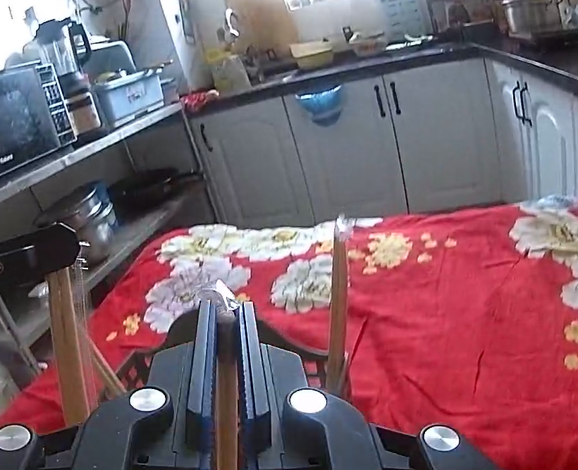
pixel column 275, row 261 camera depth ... 62.1 cm.
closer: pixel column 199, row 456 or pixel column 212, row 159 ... Pixel column 199, row 456.
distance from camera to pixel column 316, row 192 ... 182.0 cm.
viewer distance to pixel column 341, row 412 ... 7.8 cm.
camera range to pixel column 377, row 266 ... 55.4 cm.
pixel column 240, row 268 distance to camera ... 63.1 cm.
